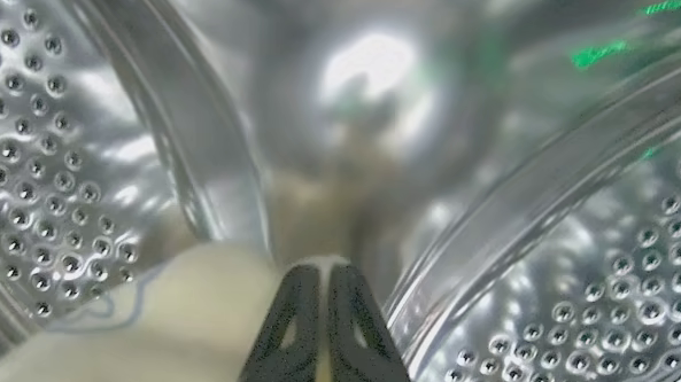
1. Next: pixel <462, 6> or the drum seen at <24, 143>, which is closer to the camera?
Pixel <462, 6>.
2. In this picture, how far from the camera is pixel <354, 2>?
Approximately 0.231 metres.
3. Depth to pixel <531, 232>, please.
Approximately 0.258 metres.
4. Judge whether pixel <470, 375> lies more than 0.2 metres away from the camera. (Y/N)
Y.
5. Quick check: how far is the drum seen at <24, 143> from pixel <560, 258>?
Approximately 0.259 metres.
